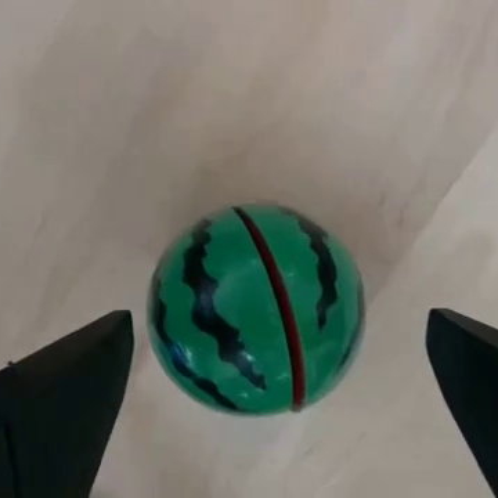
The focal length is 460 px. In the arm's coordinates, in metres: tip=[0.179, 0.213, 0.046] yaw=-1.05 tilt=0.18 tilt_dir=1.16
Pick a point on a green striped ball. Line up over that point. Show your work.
Green striped ball: pixel (259, 328)
Where the gripper would land: (274, 326)
Offset right in the picture ≈ -0.003 m
Offset up in the picture ≈ 0.003 m
Picture right, in the arm's axes = (cos(yaw), sin(yaw)) = (cos(-1.05), sin(-1.05)) = (0.498, -0.867)
Picture up, in the arm's axes = (-sin(yaw), cos(yaw)) = (0.867, 0.498)
Move = offset right × picture right + offset up × picture up = -0.003 × (0.498, -0.867) + 0.003 × (0.867, 0.498) = (0.001, 0.004) m
New position = tip + move = (0.179, 0.213) + (0.001, 0.004) = (0.180, 0.217) m
Length of the move = √(0.001² + 0.004²) = 0.004 m
Lined up already (within 0.02 m)? 0.004 < 0.02, so yes
